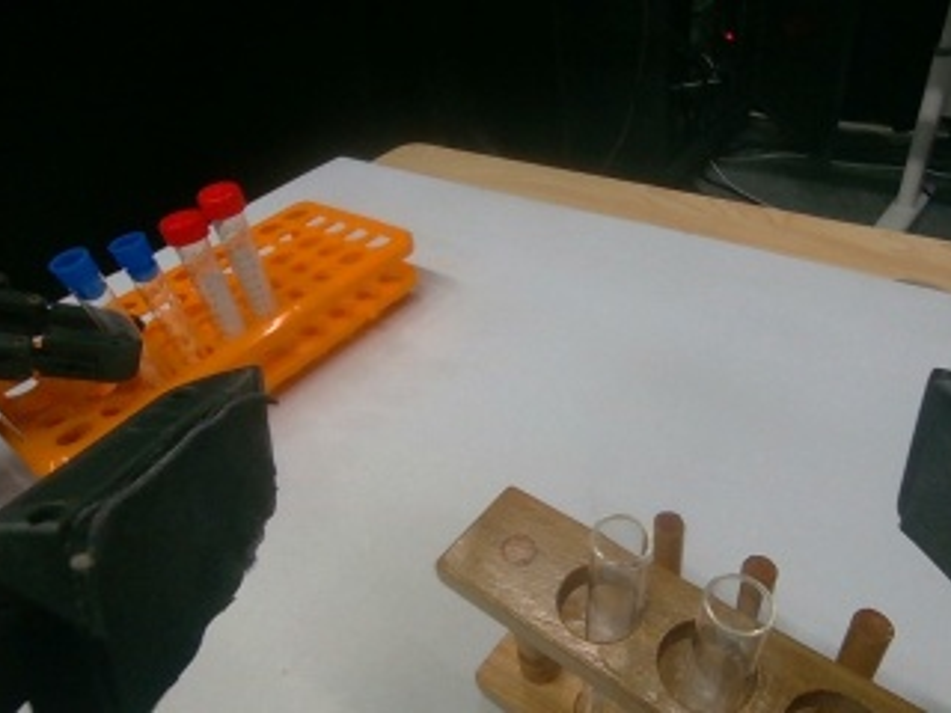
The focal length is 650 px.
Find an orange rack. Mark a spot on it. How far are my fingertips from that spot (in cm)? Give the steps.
Where the fingertips would meet: pixel (570, 393), depth ≈ 11.2 cm
Orange rack: pixel (334, 254), depth ≈ 41.8 cm
Ahead = object depth - fingertip depth = 41.8 - 11.2 = 30.6 cm
Right of the fingertips ≈ -12.8 cm
Down from the fingertips ≈ -7.2 cm
Distance = √(ahead² + right² + down²) = √(30.6² + (-12.8)² + (-7.2)²) = 33.9 cm
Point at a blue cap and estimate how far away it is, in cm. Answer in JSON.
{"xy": [72, 265], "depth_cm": 28.4}
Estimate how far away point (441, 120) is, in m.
1.783
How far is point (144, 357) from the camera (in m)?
0.329
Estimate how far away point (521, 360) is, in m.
0.384
